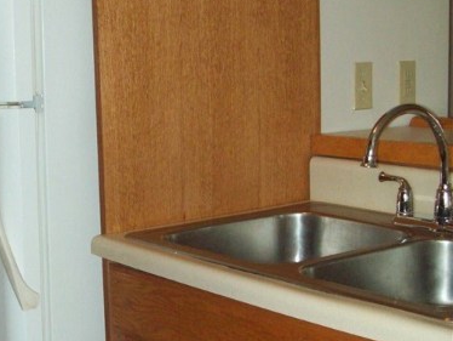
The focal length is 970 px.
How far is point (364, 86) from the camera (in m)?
2.389
